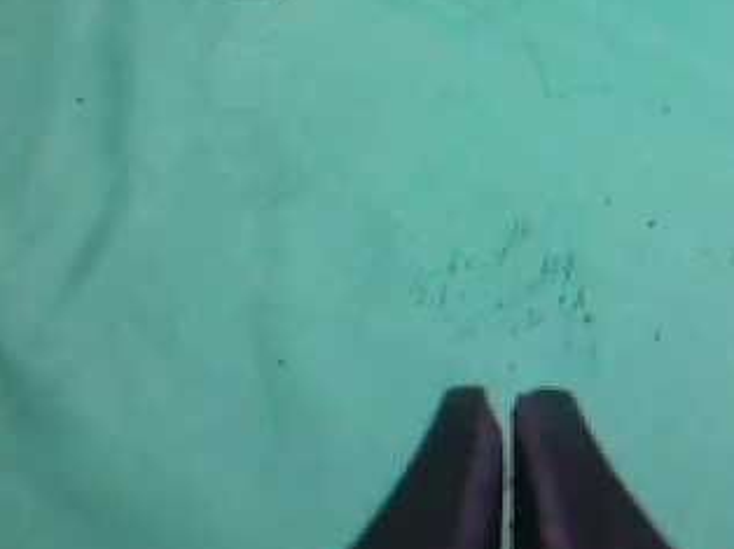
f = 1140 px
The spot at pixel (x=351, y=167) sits 15.8 inches from the camera.
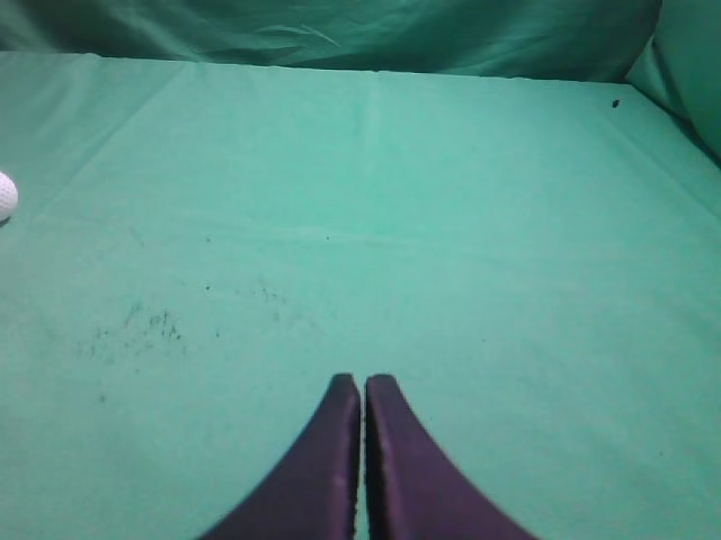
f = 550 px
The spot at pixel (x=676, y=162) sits 19.8 inches from the camera.
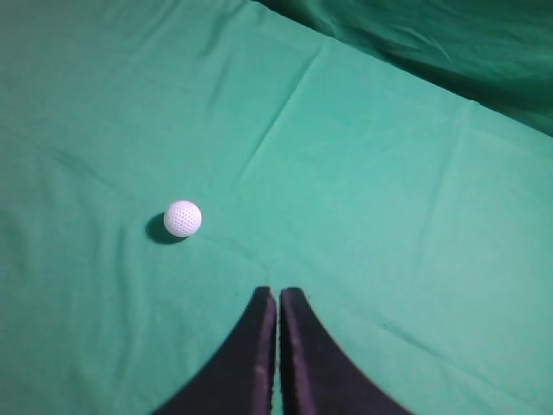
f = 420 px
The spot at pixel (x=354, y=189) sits 21.1 inches from the camera.
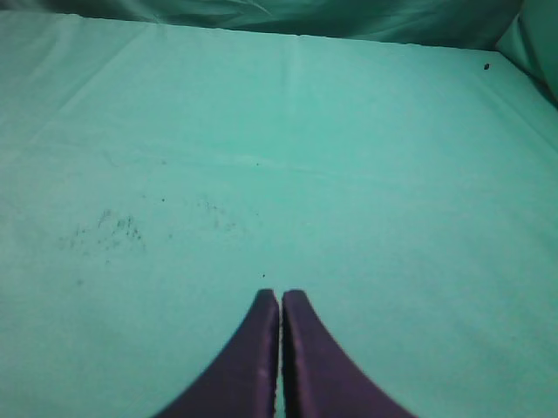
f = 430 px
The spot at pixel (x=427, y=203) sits 14.3 inches from the camera.
